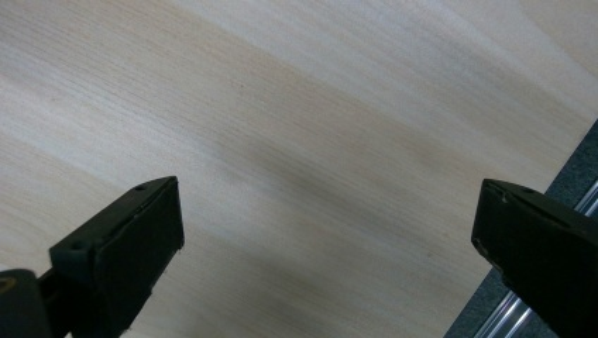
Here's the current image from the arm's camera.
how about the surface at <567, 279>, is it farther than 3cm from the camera Yes
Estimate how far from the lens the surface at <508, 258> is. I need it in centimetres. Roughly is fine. Estimated at 8cm.
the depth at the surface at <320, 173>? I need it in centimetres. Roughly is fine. Approximately 13cm.
